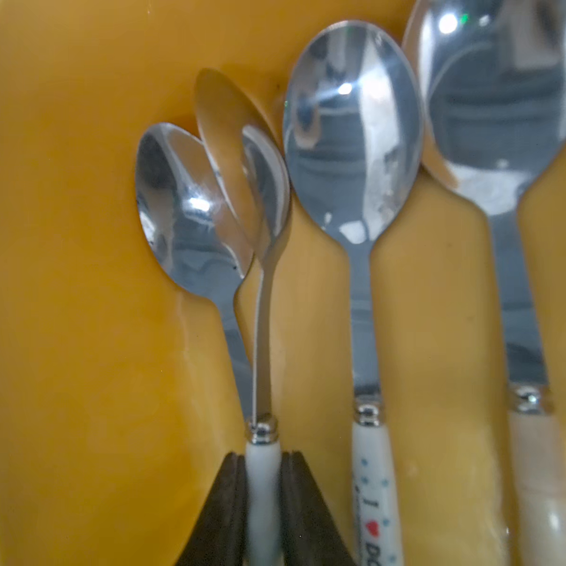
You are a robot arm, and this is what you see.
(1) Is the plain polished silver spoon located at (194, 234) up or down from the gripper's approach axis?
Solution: up
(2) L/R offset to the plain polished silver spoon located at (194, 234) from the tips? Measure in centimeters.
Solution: left 2.1 centimeters
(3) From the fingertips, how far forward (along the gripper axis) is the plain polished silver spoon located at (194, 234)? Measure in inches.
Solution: 1.2 inches
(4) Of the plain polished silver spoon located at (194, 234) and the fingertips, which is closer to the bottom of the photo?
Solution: the fingertips
